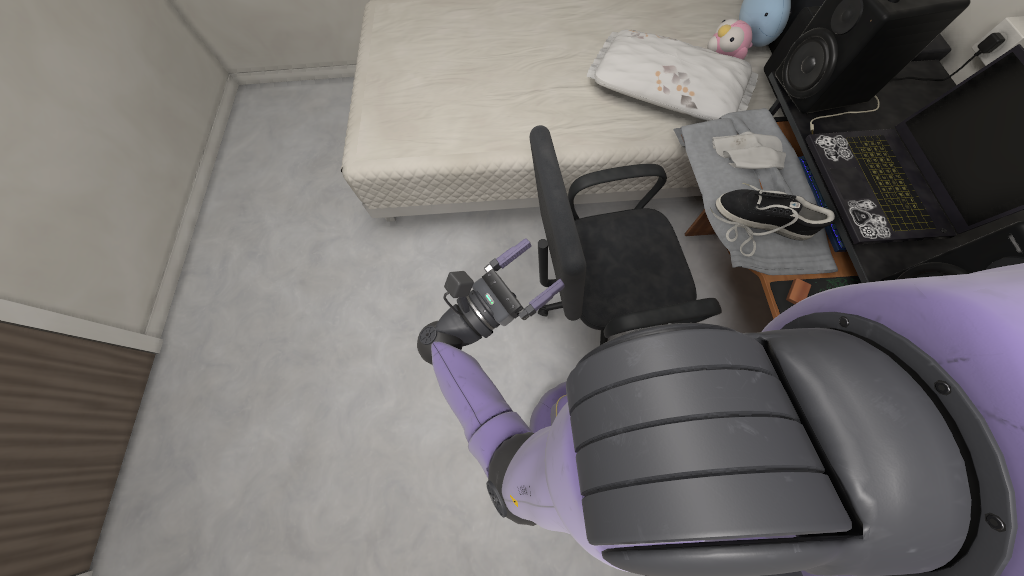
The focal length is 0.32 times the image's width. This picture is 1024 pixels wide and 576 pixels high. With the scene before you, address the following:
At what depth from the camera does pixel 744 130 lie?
1.16 m

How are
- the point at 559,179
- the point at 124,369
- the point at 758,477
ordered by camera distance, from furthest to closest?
the point at 124,369
the point at 559,179
the point at 758,477

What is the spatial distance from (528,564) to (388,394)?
0.89m

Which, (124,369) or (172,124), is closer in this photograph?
(124,369)

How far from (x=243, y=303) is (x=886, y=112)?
2.66 metres

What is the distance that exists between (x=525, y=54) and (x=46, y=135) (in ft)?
6.47

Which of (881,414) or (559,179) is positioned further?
(559,179)

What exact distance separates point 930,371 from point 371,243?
2.03 m

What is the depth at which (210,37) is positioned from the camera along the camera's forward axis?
6.977ft

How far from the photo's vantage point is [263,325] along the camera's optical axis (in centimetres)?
177.3

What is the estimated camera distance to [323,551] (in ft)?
4.65

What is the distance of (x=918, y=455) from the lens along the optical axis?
116mm

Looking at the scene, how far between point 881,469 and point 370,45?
2.27 metres

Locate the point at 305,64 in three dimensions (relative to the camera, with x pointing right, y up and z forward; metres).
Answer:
(-1.330, 1.439, 2.312)

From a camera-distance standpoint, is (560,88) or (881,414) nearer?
(881,414)

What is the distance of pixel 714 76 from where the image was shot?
1.49m

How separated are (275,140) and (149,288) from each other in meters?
1.07

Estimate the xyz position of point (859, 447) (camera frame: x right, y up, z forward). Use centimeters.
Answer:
(11.6, -5.3, 12.0)

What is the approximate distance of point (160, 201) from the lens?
1.82 meters

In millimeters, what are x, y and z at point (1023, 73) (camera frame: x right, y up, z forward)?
(1132, 475, 794)

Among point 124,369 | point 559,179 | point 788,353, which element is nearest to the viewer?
point 788,353

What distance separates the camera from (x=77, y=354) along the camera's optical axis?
142.4cm

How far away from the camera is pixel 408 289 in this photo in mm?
1817
